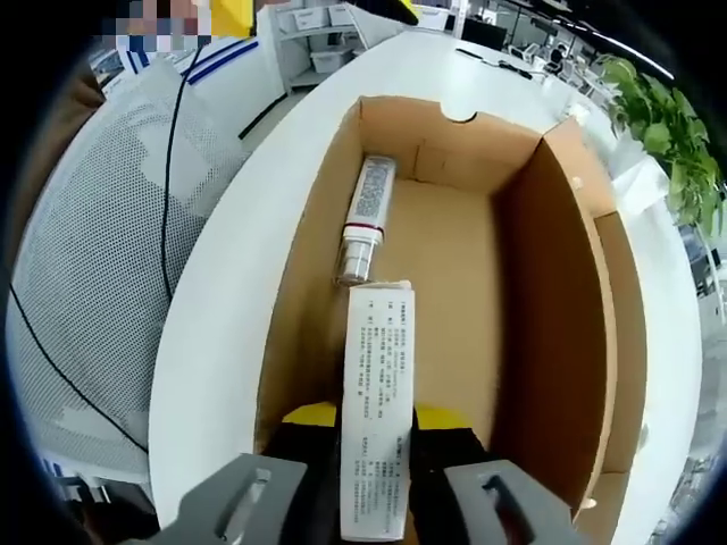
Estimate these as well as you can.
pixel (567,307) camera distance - 112 mm.
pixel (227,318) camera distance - 168 mm.
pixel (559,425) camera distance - 93 mm.
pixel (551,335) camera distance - 123 mm.
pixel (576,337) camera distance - 100 mm.
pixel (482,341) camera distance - 162 mm.
